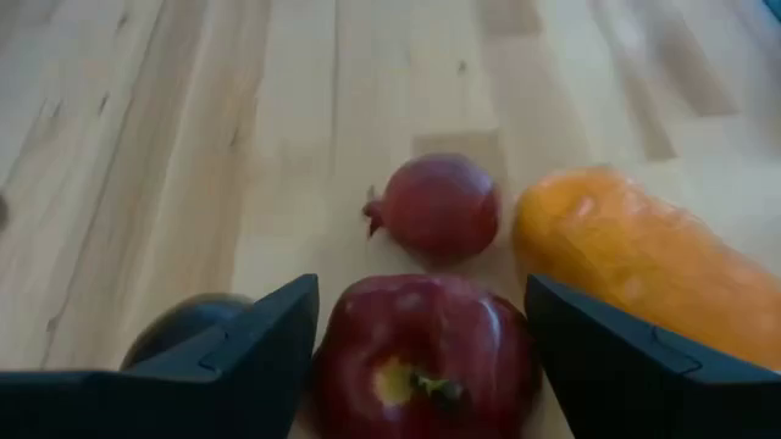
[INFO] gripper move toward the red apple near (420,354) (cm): left 0.4 / down 0.4 / back 2.1
